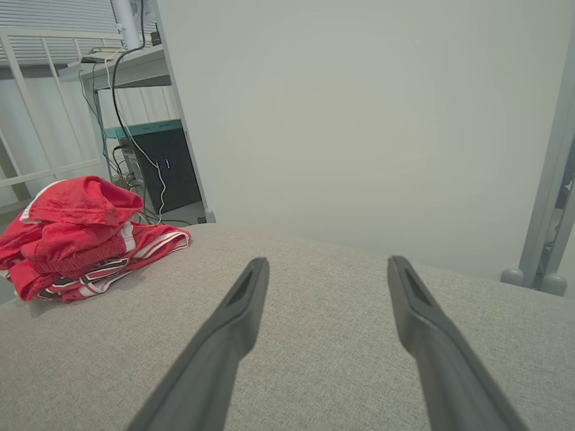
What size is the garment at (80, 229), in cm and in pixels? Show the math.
Real size ≈ 14.8 cm
Edge pixels: (54, 182), (110, 283)
Size in the image = √((110 − 54)² + (283 − 182)²) = 115 px
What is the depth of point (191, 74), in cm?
86.3
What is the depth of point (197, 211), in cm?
174.2
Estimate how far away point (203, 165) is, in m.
0.998
